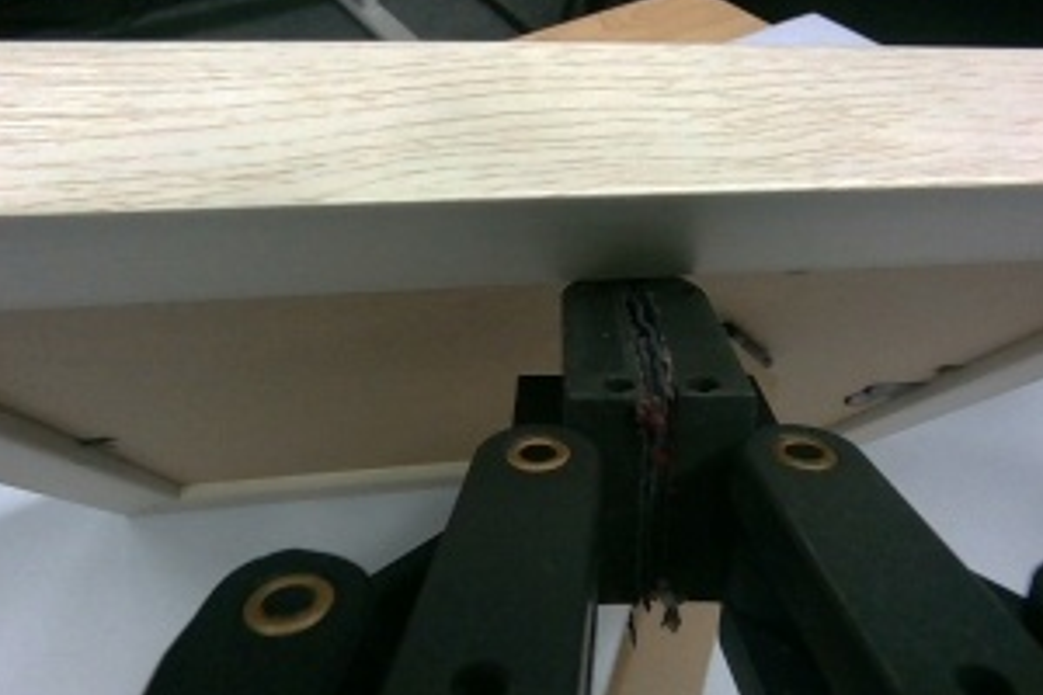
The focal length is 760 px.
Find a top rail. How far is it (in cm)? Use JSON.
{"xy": [516, 116], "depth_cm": 8.2}
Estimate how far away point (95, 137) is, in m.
0.073
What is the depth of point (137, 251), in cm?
7.5
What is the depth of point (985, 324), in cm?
18.1
